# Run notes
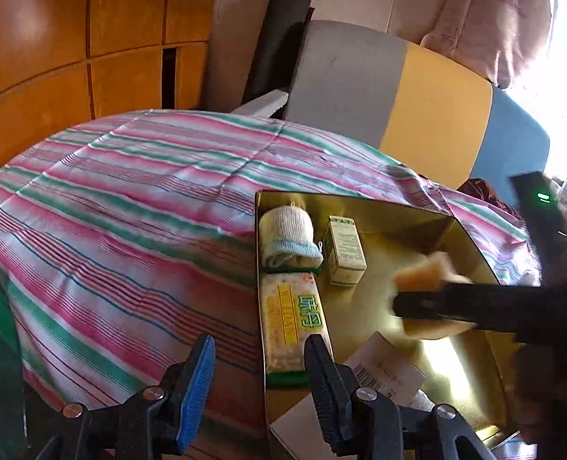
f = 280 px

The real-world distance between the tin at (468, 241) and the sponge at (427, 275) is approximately 16.4 centimeters.
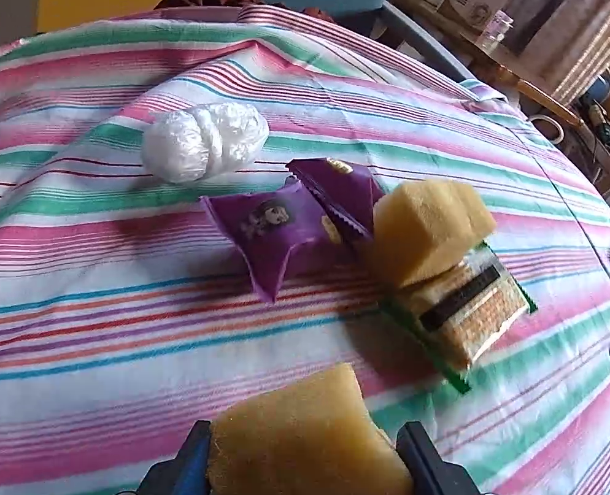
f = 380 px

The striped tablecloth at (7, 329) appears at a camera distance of 11.5 centimeters.
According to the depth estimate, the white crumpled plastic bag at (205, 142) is 17.6 centimeters from the camera.
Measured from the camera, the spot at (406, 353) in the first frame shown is 22.1 centimeters away.
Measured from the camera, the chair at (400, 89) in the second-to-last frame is 84.7 centimeters away.
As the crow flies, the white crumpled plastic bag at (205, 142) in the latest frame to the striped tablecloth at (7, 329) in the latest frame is 12.2 centimeters.
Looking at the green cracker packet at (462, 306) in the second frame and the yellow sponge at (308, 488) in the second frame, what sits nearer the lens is the yellow sponge.
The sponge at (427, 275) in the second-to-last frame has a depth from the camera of 19.6 centimeters.
